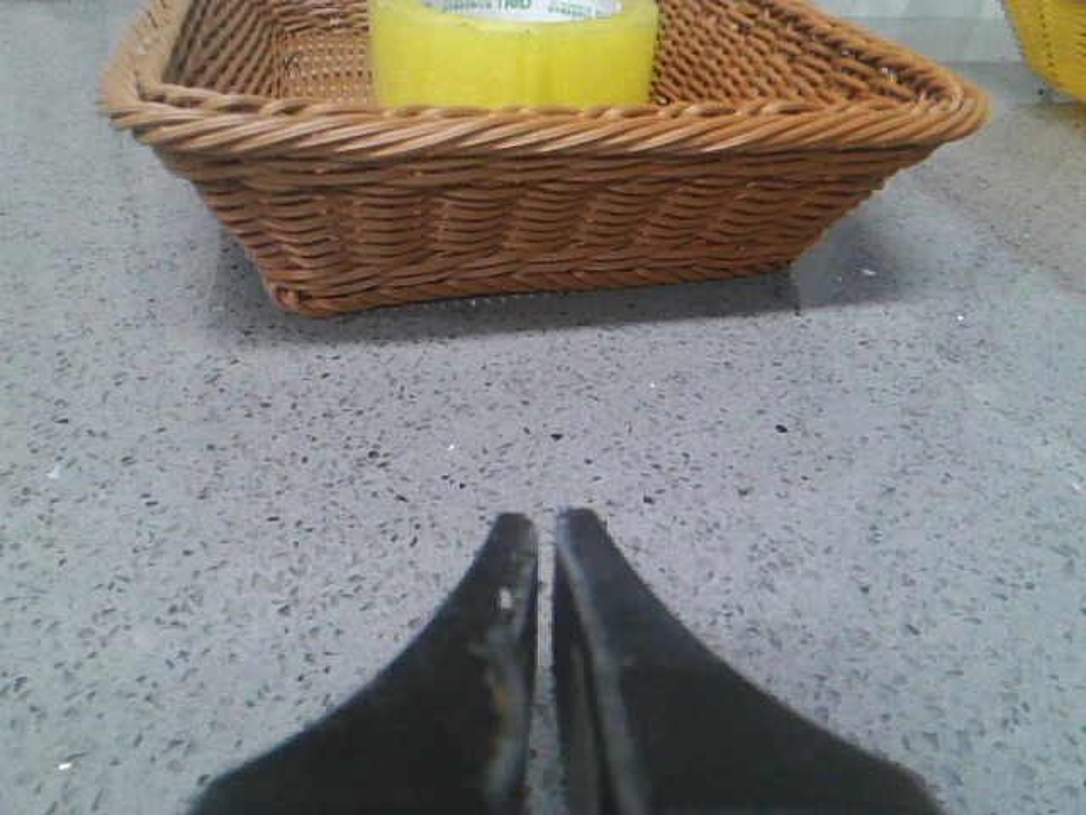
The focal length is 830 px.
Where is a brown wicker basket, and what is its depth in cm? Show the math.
Position in the image: (360, 204)
Edge pixels: (160, 157), (925, 157)
Size in pixels = 925 - 160 = 765 px
True size ≈ 20.1 cm
Depth = focal length × true size / size in pixels = 830 × 20.1 / 765 = 21.8 cm
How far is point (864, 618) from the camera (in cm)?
16.9
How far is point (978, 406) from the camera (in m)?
0.23
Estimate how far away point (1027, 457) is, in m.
0.21
